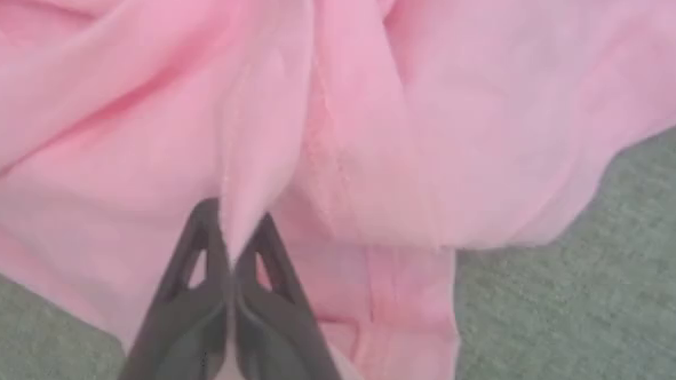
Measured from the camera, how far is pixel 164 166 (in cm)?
12.5

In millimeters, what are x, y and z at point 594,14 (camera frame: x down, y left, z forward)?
(-38, -53, 132)

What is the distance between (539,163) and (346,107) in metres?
0.043

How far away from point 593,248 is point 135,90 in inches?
4.35

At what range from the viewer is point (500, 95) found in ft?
0.417

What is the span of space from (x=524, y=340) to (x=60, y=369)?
12.3 centimetres

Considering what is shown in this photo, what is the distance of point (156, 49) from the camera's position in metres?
0.124

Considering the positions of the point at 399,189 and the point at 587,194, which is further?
the point at 587,194

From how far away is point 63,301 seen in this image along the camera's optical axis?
0.499 feet

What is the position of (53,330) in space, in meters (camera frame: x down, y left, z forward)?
(0.042, 0.082, 0.153)

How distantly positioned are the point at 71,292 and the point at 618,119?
5.62 inches

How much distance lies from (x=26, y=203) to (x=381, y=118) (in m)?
0.090

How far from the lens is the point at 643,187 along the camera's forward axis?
0.470 feet

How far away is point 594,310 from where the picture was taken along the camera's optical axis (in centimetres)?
14.1

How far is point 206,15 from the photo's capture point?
0.126 meters

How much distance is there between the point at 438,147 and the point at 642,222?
0.169ft

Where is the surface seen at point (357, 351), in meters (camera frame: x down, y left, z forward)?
(0.037, -0.004, 0.134)

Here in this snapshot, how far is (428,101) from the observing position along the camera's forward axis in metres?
0.125

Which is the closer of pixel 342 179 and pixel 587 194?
pixel 342 179

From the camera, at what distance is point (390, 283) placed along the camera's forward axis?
0.129m

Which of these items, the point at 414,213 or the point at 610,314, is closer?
the point at 414,213
